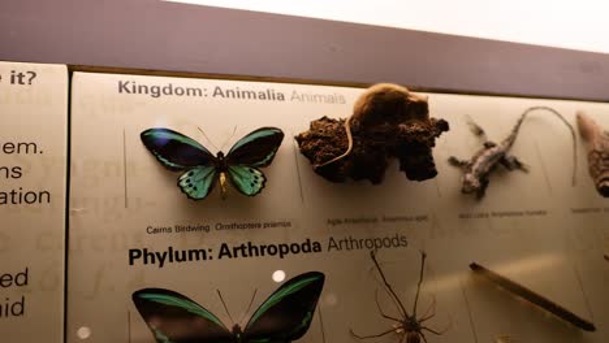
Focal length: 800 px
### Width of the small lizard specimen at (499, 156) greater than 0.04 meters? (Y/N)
Y

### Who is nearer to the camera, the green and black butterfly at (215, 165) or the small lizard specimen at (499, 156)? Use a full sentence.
Between the green and black butterfly at (215, 165) and the small lizard specimen at (499, 156), the one closer to the camera is the green and black butterfly.

